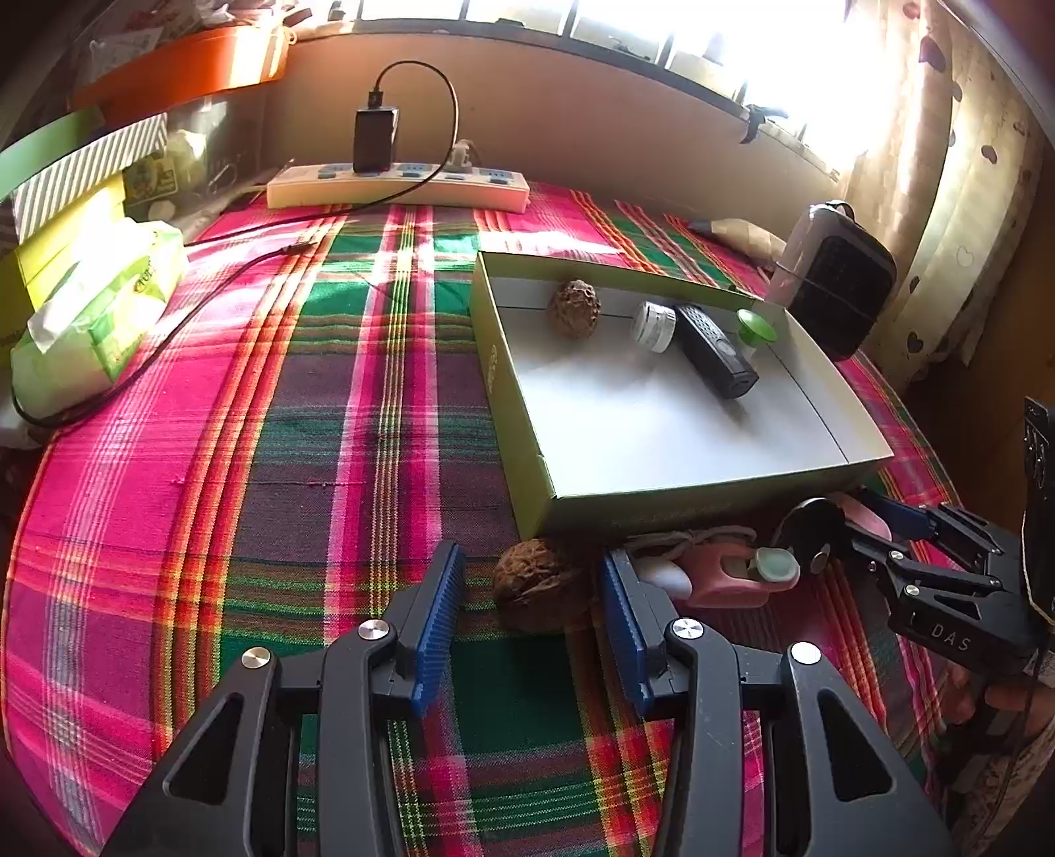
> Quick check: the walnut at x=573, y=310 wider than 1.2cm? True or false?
True.
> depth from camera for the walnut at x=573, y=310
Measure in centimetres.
About 19.5cm.
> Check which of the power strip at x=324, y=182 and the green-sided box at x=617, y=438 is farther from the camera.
The power strip.
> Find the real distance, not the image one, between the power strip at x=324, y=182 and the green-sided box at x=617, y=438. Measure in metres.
About 0.339m.
